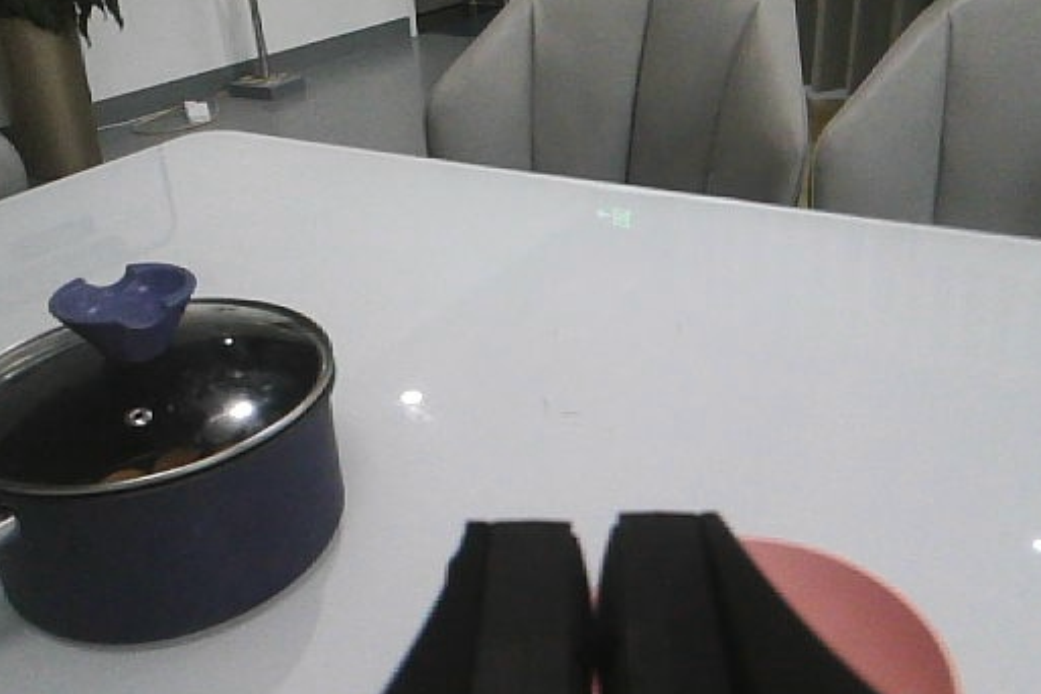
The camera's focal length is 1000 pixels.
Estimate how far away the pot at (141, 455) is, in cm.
45.2
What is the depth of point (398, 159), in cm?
107.1
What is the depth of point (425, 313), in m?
0.736
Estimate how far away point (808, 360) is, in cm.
65.8
